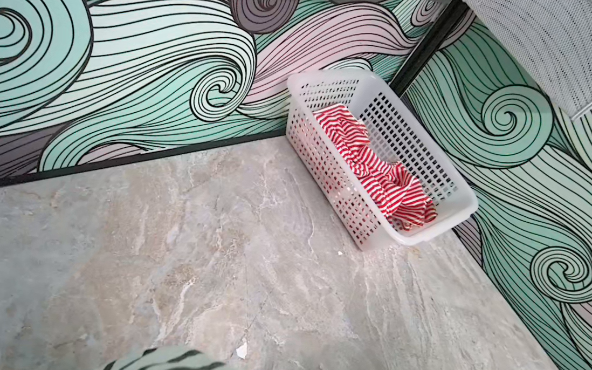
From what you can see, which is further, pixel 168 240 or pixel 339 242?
pixel 339 242

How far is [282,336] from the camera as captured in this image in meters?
0.472

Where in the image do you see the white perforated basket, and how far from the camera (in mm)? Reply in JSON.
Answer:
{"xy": [449, 181], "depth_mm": 697}

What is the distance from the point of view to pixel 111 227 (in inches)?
18.03

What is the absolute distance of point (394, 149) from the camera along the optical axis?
760 millimetres

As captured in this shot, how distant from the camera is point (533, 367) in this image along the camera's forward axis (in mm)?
655

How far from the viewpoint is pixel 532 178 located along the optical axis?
2.400 feet

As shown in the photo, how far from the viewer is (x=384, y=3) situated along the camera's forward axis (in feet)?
2.180

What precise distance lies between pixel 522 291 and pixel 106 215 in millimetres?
806

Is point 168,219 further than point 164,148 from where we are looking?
No

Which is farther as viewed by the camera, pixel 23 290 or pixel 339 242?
pixel 339 242

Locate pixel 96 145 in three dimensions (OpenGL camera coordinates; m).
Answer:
(-0.288, 0.051, -0.506)

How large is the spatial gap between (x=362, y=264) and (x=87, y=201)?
432 mm

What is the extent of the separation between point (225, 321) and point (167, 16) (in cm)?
35.9

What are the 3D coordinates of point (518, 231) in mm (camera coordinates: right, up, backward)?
(440, -92, -764)

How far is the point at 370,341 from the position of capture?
1.739 ft

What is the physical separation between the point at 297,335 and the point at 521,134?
0.557 metres

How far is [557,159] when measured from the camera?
0.701 metres
